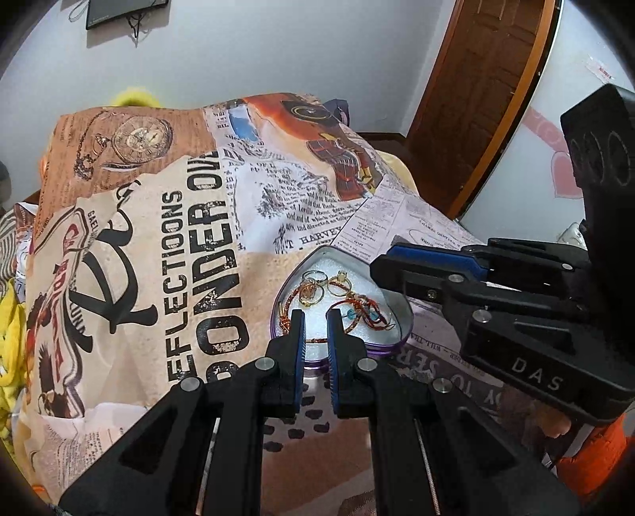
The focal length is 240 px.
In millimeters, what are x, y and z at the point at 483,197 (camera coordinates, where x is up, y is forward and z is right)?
(293, 994, 830)

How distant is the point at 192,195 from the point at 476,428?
0.915 feet

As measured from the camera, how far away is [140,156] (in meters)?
0.321

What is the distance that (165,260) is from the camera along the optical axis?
0.614 ft

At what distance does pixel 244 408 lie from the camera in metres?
0.058

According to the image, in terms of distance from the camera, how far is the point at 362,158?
1.378 ft

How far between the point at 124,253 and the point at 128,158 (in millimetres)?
261

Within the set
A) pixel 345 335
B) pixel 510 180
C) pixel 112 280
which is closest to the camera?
pixel 345 335

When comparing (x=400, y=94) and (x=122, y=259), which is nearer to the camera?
(x=122, y=259)

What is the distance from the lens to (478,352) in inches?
2.48

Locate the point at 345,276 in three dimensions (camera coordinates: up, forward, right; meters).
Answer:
(-0.016, 0.195, 0.021)

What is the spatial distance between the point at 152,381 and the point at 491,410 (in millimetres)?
262

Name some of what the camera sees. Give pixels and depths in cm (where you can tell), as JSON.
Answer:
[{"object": "brown door", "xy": [483, 91], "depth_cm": 112.1}, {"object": "tin", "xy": [401, 317], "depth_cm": 16.8}, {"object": "twisted orange-gold chain", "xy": [282, 313]}]

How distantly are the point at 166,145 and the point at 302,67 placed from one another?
3.805ft

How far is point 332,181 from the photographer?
318mm

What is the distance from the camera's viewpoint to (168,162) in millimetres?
330

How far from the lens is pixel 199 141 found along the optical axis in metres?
0.388

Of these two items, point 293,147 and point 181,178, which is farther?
point 293,147
